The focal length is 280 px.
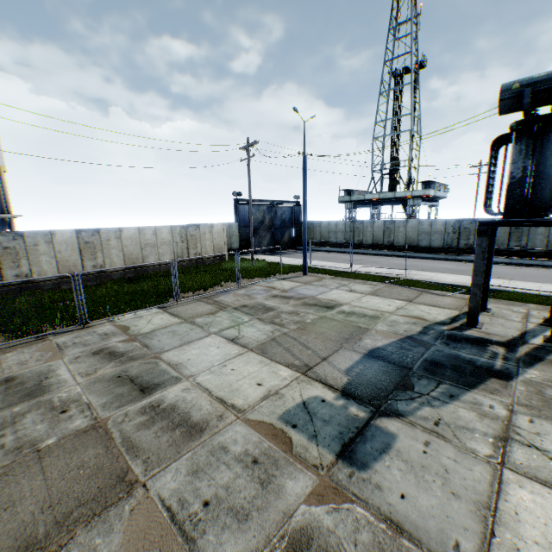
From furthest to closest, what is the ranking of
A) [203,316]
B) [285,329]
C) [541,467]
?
[203,316] > [285,329] > [541,467]

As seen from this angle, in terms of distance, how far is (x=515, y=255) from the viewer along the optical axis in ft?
78.5

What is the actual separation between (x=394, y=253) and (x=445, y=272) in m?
9.45

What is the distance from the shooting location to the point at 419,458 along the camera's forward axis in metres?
4.55

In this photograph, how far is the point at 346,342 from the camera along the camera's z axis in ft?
28.8

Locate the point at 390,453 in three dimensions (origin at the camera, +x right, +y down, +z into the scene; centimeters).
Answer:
(193, 300, 467)

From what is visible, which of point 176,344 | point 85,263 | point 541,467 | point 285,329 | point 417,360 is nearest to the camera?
point 541,467

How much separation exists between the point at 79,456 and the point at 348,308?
996 centimetres

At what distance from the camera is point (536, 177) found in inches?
310

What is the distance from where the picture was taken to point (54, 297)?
48.6 ft

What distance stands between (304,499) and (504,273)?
21.6 metres

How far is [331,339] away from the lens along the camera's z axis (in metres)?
9.06

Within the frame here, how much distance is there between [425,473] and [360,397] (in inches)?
76.4

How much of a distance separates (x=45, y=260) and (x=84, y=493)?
1652 centimetres

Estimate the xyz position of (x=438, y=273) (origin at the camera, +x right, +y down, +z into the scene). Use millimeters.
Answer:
(10916, -145, 18531)

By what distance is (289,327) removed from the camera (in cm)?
1016

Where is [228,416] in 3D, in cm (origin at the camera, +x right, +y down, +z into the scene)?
(-96, 287, 565)

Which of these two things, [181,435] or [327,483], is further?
[181,435]

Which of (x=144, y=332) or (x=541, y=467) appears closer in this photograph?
(x=541, y=467)

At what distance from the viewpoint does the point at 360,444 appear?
15.9ft

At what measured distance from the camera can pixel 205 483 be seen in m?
4.22

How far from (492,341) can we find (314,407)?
21.7 ft

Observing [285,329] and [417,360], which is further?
[285,329]
